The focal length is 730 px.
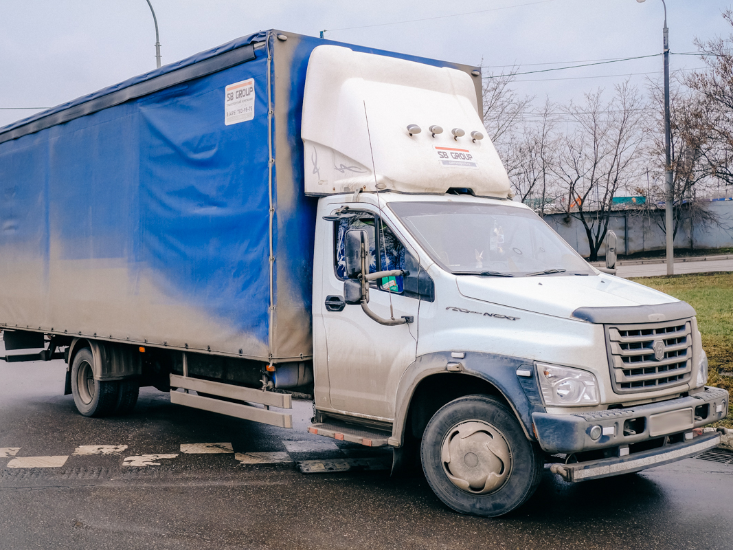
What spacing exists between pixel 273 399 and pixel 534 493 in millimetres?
2223

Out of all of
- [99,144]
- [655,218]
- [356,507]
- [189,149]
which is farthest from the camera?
[655,218]

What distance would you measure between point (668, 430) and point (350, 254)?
2.47 metres

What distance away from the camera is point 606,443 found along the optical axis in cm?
456

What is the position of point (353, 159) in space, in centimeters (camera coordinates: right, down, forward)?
(-11, -94, 595)

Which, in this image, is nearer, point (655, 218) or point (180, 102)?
point (180, 102)

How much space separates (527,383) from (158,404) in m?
6.53

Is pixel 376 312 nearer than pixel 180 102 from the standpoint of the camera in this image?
Yes

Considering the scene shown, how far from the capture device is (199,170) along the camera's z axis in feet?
22.2

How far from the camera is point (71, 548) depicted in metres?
4.62

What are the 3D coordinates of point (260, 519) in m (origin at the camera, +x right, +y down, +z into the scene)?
(-0.76, 1.73, 5.17)

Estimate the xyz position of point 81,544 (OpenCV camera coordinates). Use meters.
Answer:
(-1.84, 1.74, 4.67)

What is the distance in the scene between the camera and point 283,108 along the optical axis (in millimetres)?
6054

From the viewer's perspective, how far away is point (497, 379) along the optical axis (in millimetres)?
4822

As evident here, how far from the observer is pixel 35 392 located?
35.0 feet

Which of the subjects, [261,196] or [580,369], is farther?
[261,196]

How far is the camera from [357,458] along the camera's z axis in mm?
6879

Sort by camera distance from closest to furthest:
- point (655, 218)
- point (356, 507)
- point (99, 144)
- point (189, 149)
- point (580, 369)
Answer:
point (580, 369)
point (356, 507)
point (189, 149)
point (99, 144)
point (655, 218)

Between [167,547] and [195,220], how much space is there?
10.4 ft

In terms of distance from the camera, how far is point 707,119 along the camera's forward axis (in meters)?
21.8

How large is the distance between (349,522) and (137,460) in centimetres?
269

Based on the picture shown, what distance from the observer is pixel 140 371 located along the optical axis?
8451mm

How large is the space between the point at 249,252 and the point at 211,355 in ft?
4.17
